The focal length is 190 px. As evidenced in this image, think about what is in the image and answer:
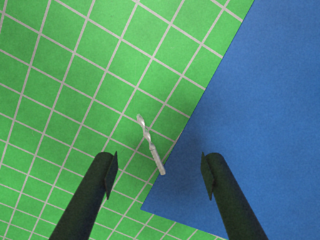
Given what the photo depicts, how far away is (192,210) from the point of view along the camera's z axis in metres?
0.252

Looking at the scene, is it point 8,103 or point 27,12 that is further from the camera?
point 8,103

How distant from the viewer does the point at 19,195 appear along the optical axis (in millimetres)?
252

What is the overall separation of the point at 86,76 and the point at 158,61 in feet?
0.235

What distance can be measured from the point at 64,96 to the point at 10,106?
0.059 meters

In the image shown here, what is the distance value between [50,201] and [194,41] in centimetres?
26.2

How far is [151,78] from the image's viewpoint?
0.189 m

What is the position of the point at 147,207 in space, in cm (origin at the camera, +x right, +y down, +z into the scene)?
(-1.6, 11.3, 25.1)

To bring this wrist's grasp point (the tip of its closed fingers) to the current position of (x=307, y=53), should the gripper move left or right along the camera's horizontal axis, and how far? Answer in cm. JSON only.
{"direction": "right", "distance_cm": 13.3}

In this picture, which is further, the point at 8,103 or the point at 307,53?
the point at 8,103

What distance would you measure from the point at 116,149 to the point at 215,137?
0.365 ft

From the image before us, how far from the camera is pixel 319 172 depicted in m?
0.224

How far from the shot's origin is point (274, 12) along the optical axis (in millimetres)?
163

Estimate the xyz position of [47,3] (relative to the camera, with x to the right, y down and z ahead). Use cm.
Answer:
(-9.6, -10.0, 16.6)

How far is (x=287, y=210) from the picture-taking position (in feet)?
0.813

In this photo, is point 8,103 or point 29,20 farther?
point 8,103

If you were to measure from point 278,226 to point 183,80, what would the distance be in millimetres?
237

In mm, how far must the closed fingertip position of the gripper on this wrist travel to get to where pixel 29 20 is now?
169

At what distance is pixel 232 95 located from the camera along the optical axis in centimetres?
19.1

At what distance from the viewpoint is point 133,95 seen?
0.643 ft

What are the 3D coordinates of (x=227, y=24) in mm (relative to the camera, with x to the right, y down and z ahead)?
(59, -83, 169)

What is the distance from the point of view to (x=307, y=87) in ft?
0.611

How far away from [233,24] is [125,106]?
12.6 cm

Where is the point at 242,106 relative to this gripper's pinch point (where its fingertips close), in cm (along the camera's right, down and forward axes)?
(8.3, -3.8, 7.3)
